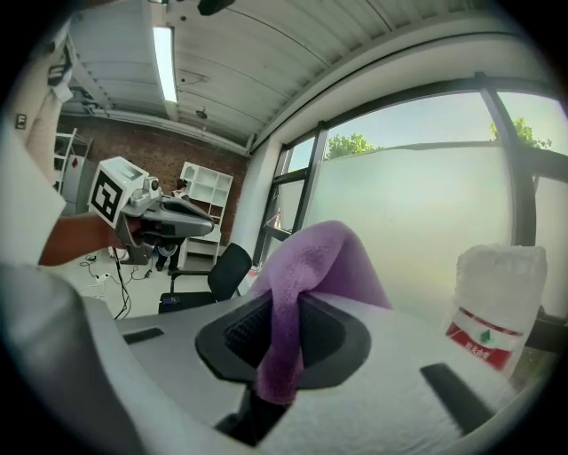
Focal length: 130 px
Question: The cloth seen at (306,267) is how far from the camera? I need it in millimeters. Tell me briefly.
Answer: 103 mm from the camera.

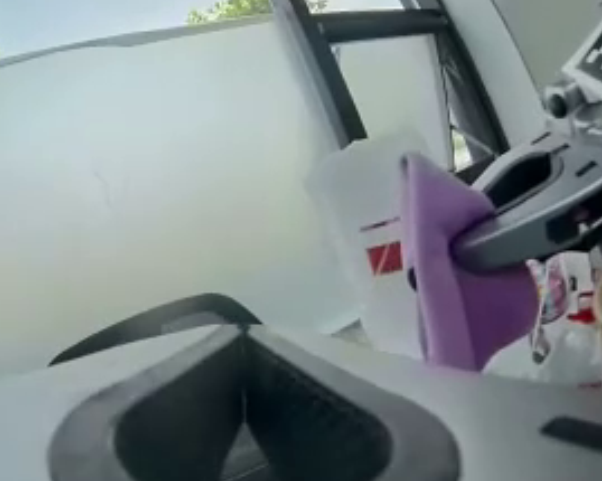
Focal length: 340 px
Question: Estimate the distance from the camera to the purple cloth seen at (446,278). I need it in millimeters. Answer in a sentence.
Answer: It's roughly 213 mm from the lens.

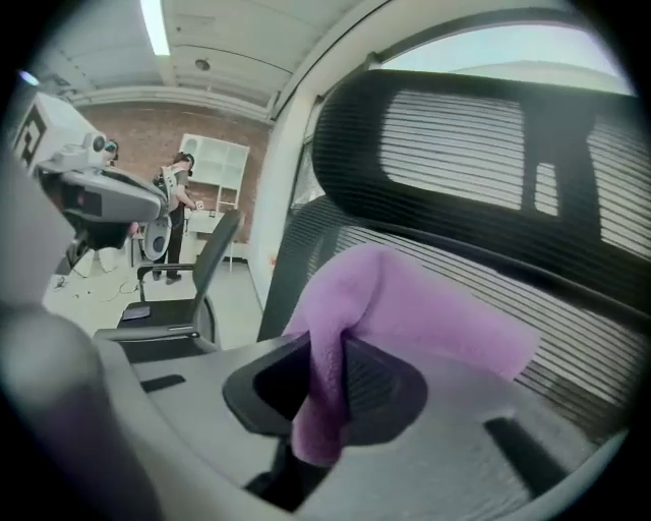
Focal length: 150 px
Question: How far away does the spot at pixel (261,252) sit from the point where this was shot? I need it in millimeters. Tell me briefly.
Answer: About 1723 mm from the camera.

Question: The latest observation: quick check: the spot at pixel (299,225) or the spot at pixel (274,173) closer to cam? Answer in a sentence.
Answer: The spot at pixel (299,225) is the nearer one.

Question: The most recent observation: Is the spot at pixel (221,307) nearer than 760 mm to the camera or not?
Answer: No.

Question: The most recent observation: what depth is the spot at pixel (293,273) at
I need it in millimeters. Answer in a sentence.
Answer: The spot at pixel (293,273) sits about 207 mm away.

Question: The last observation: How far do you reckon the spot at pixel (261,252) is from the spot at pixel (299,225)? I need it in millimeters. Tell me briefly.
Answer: Just about 1685 mm.

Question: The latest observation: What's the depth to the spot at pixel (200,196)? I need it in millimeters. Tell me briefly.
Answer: 1844 mm or so.

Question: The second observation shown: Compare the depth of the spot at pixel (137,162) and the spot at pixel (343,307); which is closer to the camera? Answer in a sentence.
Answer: It's the spot at pixel (137,162).

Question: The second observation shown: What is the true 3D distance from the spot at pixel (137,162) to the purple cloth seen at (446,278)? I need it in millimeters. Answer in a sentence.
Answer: I'd say 985 mm.

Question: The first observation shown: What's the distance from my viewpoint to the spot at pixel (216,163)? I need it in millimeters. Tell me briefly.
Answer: Roughly 2647 mm from the viewpoint.

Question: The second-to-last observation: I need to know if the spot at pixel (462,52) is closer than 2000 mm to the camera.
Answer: Yes.

